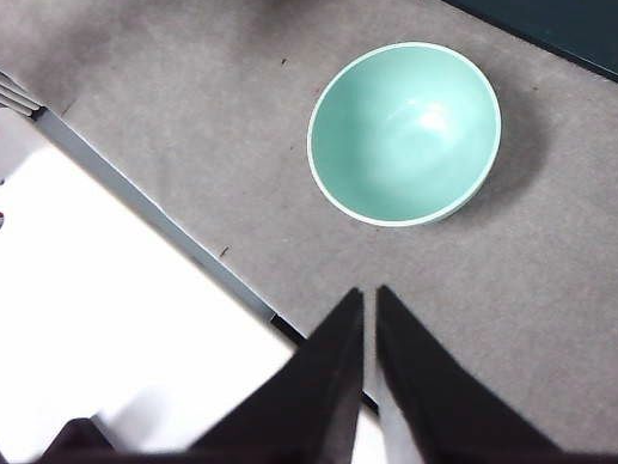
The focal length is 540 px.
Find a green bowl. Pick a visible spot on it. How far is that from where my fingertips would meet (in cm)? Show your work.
Where the fingertips would meet: pixel (371, 304), depth ~ 12.3 cm
Green bowl: pixel (403, 135), depth ~ 37.8 cm
Forward = object depth - fingertip depth = 37.8 - 12.3 = 25.5 cm
Right of the fingertips ~ 2.5 cm
Down from the fingertips ~ -5.8 cm
Straight-line distance = sqrt(forward**2 + right**2 + down**2) = sqrt(25.5**2 + 2.5**2 + (-5.8)**2) = 26.3 cm
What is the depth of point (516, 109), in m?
0.366
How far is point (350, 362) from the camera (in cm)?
9.3
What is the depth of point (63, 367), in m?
0.403
